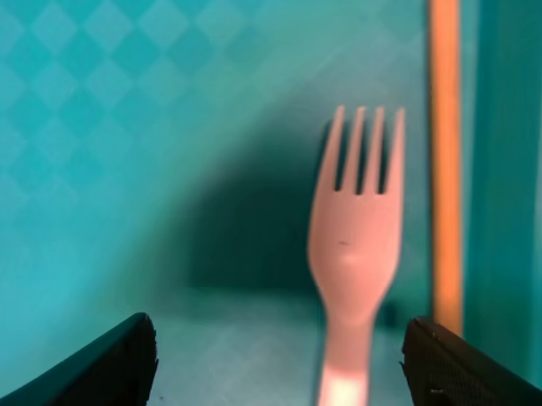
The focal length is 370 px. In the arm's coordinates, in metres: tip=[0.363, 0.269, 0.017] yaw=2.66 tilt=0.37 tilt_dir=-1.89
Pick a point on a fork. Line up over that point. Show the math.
Fork: at (355, 234)
Going straight down, the gripper lands at: (283, 308)
Offset right in the picture ≈ 0.021 m
Offset up in the picture ≈ 0.025 m
Picture right, in the arm's axes = (cos(yaw), sin(yaw)) = (cos(2.66), sin(2.66)) = (-0.886, 0.463)
Picture up, in the arm's axes = (-sin(yaw), cos(yaw)) = (-0.463, -0.886)
Move = offset right · picture right + offset up · picture up = 0.021 · (-0.886, 0.463) + 0.025 · (-0.463, -0.886) = (-0.030, -0.012) m
Goal = tip + move = (0.363, 0.269) + (-0.030, -0.012) = (0.333, 0.257) m
Distance to move = √((-0.030)² + (-0.012)²) = 0.032 m
Lined up to begin with (within 0.02 m)? 0.032 ≥ 0.02, so no
